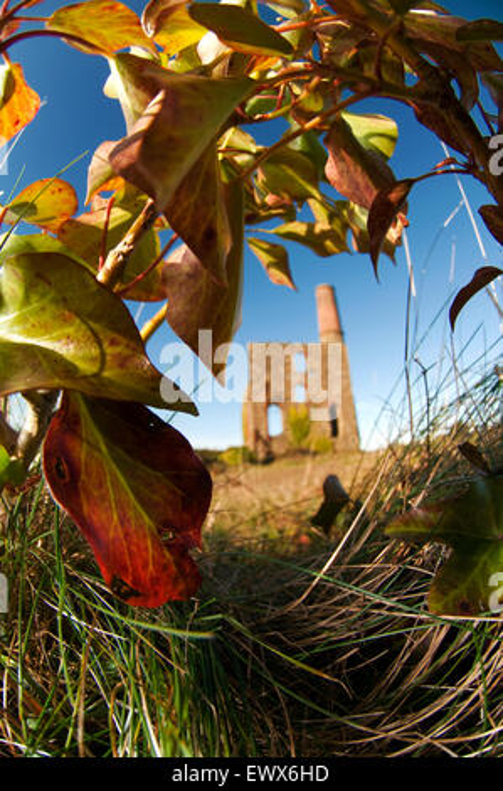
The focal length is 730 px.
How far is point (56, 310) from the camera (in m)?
0.24
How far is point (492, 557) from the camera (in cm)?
26.6
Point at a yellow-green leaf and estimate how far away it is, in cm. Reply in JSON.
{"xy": [273, 261], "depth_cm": 39.8}
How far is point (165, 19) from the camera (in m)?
0.26
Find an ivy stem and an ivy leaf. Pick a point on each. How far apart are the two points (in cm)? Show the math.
Ivy stem: pixel (127, 246), depth ≈ 27.5 cm
Ivy leaf: pixel (130, 495), depth ≈ 25.7 cm
Difference in the image plane ≈ 9.2 cm
Depth difference = 27.5 - 25.7 = 1.8 cm
Total distance = sqrt(difference in the image plane^2 + depth difference^2) = sqrt(9.2^2 + 1.8^2) = 9.4 cm
